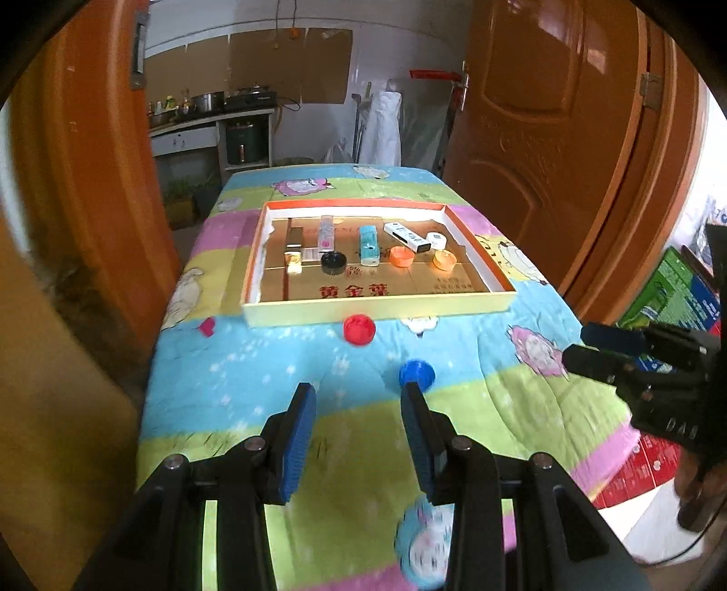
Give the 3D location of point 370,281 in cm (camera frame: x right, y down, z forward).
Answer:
(1.2, -4.3, 32.1)

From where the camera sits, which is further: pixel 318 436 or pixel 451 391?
pixel 451 391

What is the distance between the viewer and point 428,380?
234mm

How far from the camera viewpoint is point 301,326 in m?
0.27

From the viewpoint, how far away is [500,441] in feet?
0.66

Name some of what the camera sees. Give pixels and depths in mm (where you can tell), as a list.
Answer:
- black cap [334,262]: 317 mm
- kitchen counter [214,123]: 1180 mm
- clear case [326,232]
- teal tube [369,246]: 343 mm
- white stick [407,235]: 373 mm
- white round lid [437,239]: 374 mm

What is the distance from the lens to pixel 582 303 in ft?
1.82

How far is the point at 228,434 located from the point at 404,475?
0.14 meters

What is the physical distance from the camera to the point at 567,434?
0.20 meters

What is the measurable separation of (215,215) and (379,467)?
461 mm

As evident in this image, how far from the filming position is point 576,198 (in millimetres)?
484

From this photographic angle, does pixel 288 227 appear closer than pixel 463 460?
No

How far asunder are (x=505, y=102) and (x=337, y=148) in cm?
89.2

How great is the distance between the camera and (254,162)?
4.888 feet

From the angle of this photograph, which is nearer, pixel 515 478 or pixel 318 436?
pixel 515 478

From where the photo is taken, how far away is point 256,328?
259mm

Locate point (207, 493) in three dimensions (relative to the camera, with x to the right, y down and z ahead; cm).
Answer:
(-4.5, 5.2, 6.1)

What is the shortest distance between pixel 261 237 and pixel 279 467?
326 millimetres
